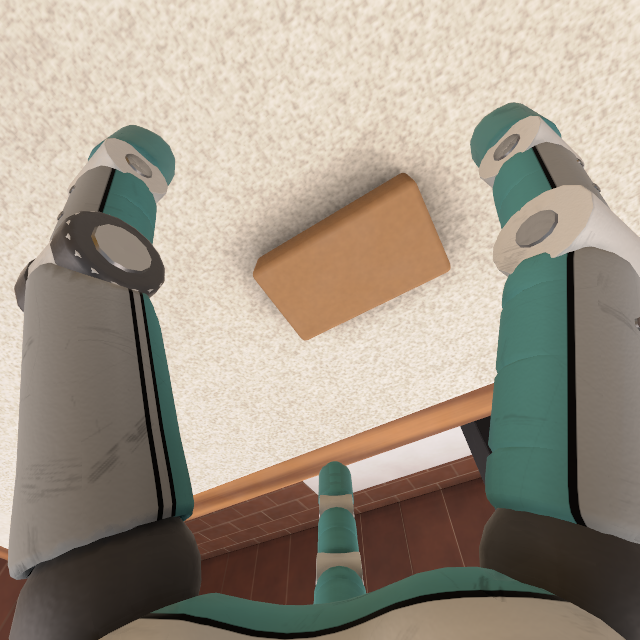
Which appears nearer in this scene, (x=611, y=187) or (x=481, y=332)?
(x=611, y=187)

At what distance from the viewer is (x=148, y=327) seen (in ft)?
0.181

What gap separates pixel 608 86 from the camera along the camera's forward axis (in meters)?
0.228

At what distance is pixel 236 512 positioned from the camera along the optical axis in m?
1.944

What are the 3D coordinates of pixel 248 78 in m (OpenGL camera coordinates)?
(-0.048, 0.161, -0.226)

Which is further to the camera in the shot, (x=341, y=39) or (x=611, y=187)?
(x=611, y=187)

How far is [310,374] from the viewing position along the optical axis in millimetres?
372

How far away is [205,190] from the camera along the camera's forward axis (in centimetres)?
26.5

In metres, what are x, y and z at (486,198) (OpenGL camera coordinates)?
(0.132, 0.096, -0.268)

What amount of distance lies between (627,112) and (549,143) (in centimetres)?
25.6

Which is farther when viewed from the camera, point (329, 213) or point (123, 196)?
point (329, 213)

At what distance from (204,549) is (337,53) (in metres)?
2.694

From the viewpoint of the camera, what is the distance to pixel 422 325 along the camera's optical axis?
0.335m

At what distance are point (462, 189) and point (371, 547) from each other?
198.7 cm

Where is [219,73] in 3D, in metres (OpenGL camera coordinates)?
(-0.067, 0.163, -0.224)

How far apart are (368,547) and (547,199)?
2113mm

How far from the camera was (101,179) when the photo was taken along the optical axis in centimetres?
7.1

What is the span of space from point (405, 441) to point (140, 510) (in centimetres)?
44.5

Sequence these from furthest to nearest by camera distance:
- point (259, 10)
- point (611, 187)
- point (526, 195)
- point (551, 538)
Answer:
point (611, 187) > point (259, 10) > point (526, 195) > point (551, 538)

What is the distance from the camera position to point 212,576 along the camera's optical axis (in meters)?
2.144

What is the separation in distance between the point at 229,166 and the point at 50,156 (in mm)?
132

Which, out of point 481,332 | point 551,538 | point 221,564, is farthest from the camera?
point 221,564

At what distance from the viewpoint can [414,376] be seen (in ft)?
1.224
